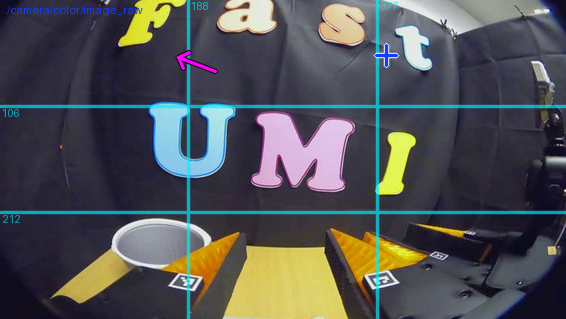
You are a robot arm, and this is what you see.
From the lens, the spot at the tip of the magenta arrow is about 0.40 m away.
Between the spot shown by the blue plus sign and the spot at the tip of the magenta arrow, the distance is 0.52 m.
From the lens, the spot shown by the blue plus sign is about 0.44 m away.
